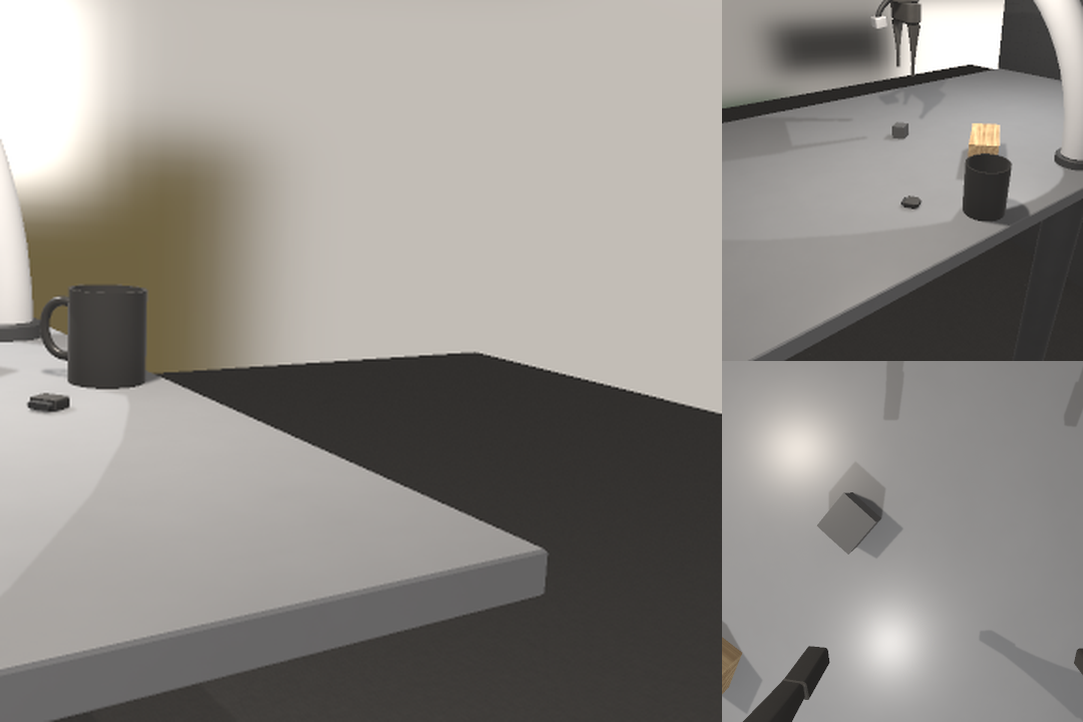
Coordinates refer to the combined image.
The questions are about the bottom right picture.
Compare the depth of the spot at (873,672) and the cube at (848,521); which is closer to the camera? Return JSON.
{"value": "cube at (848,521)"}
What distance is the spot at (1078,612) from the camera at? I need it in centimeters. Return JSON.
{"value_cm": 27.6}
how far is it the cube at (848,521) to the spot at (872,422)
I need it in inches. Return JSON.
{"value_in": 3.6}
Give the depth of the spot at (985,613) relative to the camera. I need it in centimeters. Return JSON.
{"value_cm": 28.1}
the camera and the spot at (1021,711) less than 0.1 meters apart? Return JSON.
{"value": false}
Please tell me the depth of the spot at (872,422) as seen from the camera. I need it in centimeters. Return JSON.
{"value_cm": 26.1}
